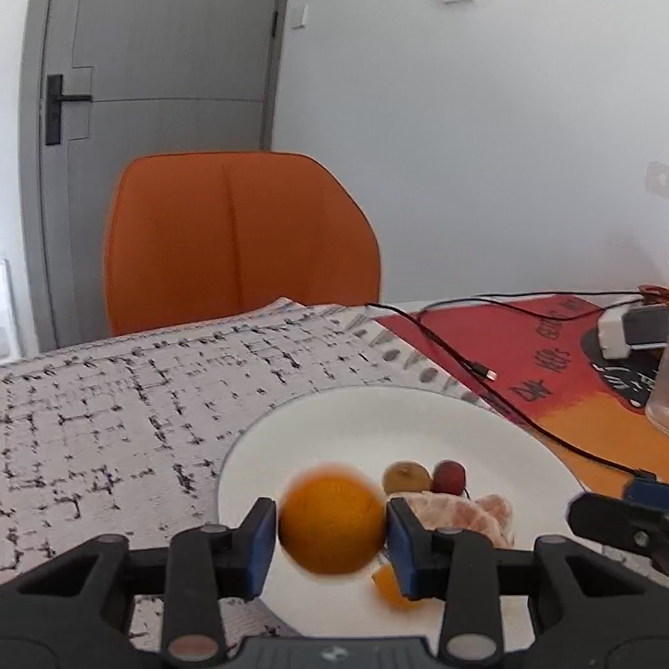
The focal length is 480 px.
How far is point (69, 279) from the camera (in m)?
1.380
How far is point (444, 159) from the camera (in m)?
0.957
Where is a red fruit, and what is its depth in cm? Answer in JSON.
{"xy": [449, 476], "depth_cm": 26.9}
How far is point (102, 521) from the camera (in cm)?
23.4
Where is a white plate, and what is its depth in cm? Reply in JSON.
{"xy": [371, 426], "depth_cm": 30.6}
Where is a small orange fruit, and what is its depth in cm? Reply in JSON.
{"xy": [332, 513], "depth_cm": 13.3}
